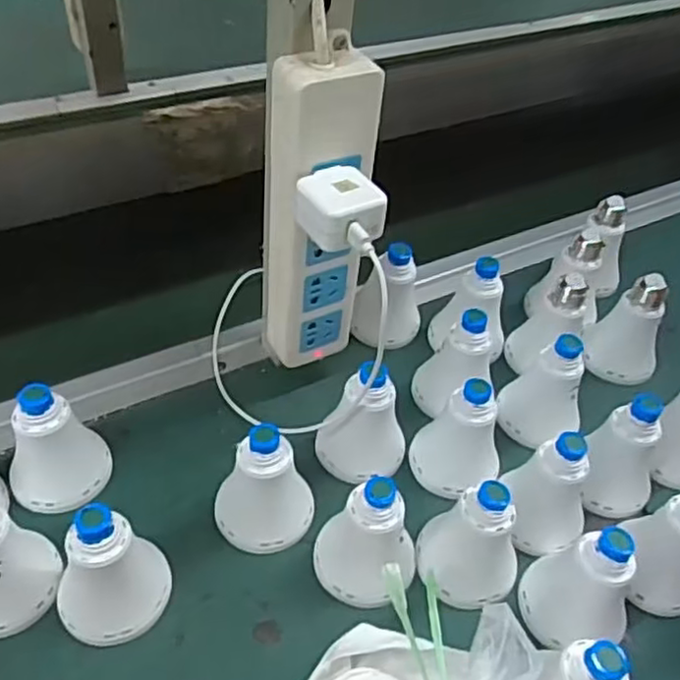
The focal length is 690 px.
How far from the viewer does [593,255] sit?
0.60m

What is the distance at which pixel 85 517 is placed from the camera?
36.3 cm

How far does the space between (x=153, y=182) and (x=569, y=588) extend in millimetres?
548

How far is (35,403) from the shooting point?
0.42 meters

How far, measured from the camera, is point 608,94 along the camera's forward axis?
87.3cm

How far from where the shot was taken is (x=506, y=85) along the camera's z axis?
90.4cm

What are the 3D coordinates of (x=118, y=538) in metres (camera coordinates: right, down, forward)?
(-0.121, 0.108, 0.375)

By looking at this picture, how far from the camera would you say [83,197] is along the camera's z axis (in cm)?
68.6

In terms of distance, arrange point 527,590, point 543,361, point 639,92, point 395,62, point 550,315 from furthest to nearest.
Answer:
point 395,62 > point 639,92 > point 550,315 > point 543,361 > point 527,590

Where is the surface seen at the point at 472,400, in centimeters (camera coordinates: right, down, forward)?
(8.7, 4.0, 45.5)

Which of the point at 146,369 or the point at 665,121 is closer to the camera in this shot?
the point at 146,369

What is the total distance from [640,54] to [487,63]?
7.34 inches

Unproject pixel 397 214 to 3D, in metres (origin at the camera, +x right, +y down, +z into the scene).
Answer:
(0.085, -0.185, 1.014)

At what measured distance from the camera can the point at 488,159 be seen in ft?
3.11

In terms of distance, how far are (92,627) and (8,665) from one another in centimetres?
5.0

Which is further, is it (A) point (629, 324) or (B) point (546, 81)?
(B) point (546, 81)

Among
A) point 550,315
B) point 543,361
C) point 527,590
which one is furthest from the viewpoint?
point 550,315

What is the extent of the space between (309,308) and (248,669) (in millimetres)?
231

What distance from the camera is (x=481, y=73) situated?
2.971 feet

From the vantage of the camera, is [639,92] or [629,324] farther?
[639,92]

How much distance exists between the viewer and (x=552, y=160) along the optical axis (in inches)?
36.28

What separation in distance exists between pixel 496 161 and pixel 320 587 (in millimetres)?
689

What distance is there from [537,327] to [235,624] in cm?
33.1
